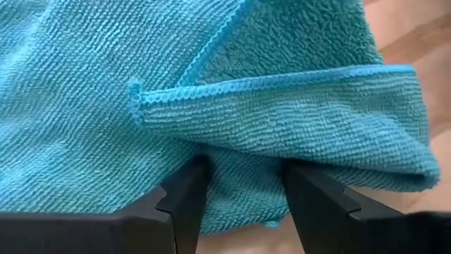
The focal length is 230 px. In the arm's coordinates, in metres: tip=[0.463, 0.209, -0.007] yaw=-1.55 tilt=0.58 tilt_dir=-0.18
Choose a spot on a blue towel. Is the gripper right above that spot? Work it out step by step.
Blue towel: pixel (242, 176)
Spot straight below the gripper: (248, 168)
Gap right in the picture ≈ -0.004 m
Gap up in the picture ≈ -0.004 m
Picture right, in the arm's axes = (cos(yaw), sin(yaw)) = (cos(-1.55), sin(-1.55)) = (0.021, -1.000)
Picture up, in the arm's axes = (-sin(yaw), cos(yaw)) = (1.000, 0.021)
Move = gap right · picture right + gap up · picture up = -0.004 · (0.021, -1.000) + (-0.004) · (1.000, 0.021) = (-0.004, 0.004) m
New position = tip + move = (0.463, 0.209) + (-0.004, 0.004) = (0.459, 0.213) m
Distance to move = √((-0.004)² + 0.004²) = 0.006 m
Lined up (within 0.02 m)? 0.006 < 0.02, so yes
